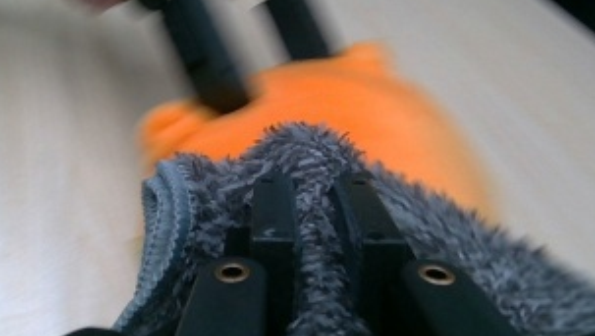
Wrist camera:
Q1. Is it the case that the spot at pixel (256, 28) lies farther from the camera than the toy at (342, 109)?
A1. yep

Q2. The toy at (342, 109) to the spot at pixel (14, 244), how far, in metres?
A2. about 0.156 m

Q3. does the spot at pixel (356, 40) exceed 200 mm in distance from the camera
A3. yep

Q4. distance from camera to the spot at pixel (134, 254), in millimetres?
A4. about 191 mm

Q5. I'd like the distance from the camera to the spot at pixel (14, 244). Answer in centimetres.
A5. about 17.9 cm

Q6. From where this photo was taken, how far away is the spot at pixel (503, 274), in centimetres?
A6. about 8.7 cm

